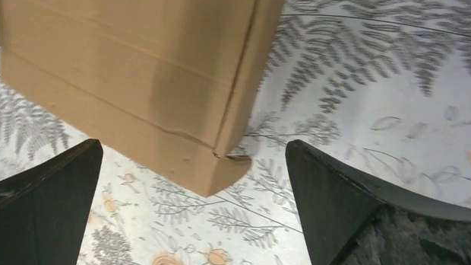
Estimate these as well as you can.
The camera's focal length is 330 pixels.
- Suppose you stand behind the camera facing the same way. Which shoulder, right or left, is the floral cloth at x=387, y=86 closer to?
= right
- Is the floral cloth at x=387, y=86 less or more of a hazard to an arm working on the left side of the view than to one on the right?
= less
